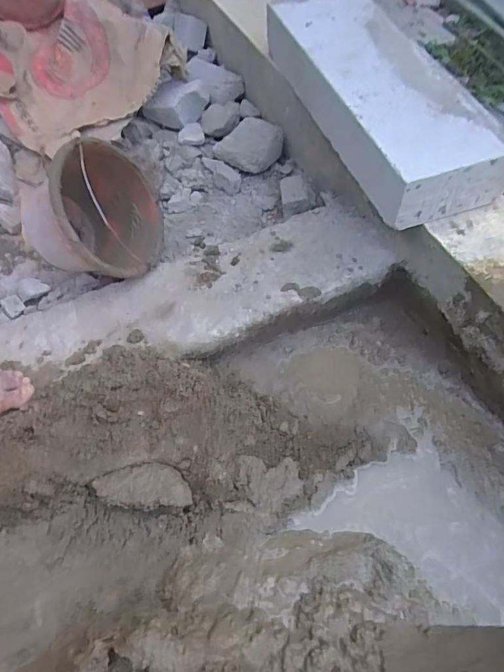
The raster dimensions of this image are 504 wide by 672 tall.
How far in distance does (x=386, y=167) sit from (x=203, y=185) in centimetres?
49.7

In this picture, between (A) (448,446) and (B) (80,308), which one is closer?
(A) (448,446)

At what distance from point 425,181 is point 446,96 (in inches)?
9.22

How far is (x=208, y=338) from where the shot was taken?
798 millimetres

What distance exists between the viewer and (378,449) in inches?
29.82

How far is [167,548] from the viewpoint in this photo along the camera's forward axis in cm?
72.0

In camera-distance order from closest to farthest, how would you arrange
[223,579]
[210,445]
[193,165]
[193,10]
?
[223,579] < [210,445] < [193,165] < [193,10]

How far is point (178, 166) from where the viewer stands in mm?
1186

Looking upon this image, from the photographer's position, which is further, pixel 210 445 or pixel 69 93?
pixel 69 93

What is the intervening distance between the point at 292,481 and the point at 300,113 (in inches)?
33.64

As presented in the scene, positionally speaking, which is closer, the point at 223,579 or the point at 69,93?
the point at 223,579

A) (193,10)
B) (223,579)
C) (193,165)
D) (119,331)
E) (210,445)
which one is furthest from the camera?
(193,10)

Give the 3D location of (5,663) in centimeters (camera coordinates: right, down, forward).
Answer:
(-36.1, 48.0, 65.6)

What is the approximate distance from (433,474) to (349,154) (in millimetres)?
589

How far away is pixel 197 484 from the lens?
2.421 ft

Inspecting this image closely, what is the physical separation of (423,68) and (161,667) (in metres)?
1.047

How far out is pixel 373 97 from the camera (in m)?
0.833

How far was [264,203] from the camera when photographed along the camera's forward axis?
108.3cm

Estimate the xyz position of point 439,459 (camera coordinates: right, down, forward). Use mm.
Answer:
(311, 205, 763)

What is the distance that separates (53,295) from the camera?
0.926 m

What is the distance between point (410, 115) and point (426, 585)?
739mm

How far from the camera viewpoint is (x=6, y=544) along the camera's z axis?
0.734 metres

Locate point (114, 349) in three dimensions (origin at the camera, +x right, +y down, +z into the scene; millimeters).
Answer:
(-234, 23, 783)
